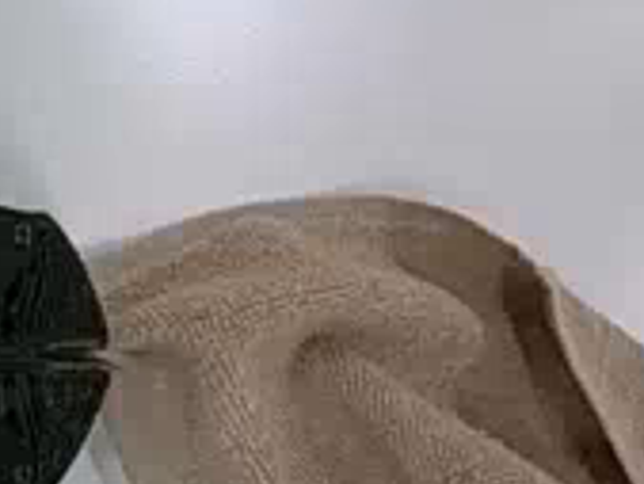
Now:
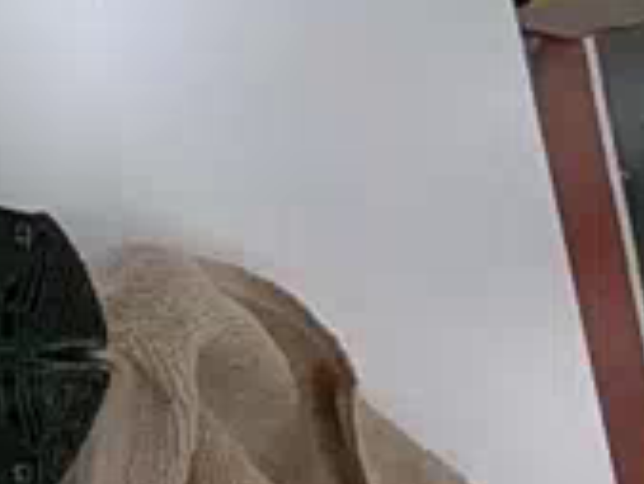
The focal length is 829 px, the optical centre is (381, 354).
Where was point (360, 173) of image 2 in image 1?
[537, 62]
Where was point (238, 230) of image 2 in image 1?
[420, 133]
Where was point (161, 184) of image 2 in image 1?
[338, 89]
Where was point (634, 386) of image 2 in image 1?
out of view
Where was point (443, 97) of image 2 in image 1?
out of view
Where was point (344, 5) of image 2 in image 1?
out of view
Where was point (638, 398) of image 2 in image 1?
out of view
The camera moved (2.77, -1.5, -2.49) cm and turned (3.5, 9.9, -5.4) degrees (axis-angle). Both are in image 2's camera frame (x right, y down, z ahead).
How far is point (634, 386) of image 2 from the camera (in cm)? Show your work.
Match in image 1: out of view, so can't triangulate
Depth by eye: about 298.3 cm
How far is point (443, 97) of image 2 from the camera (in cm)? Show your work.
Match in image 1: out of view, so can't triangulate
Depth by eye: about 49.1 cm
